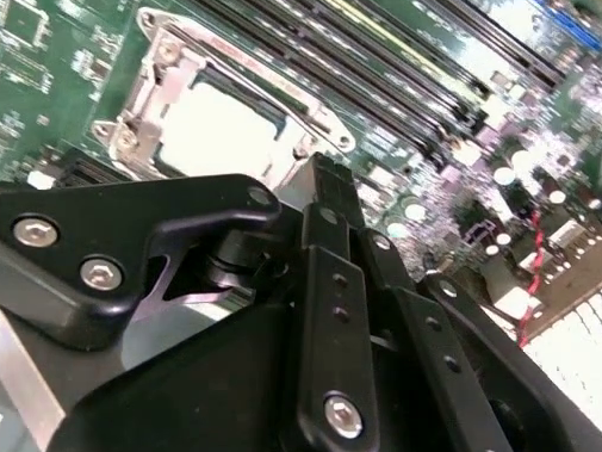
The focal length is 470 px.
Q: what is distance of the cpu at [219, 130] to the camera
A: 7.8 inches
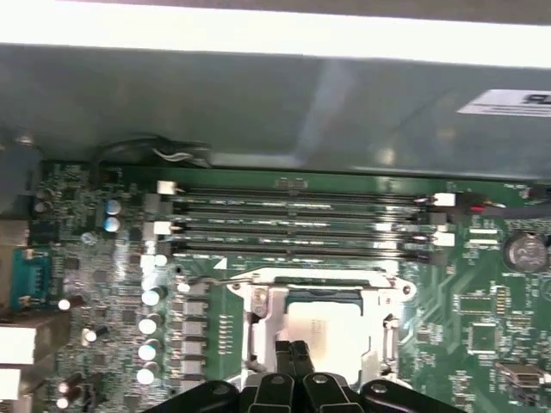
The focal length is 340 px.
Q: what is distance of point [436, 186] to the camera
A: 7.5 inches
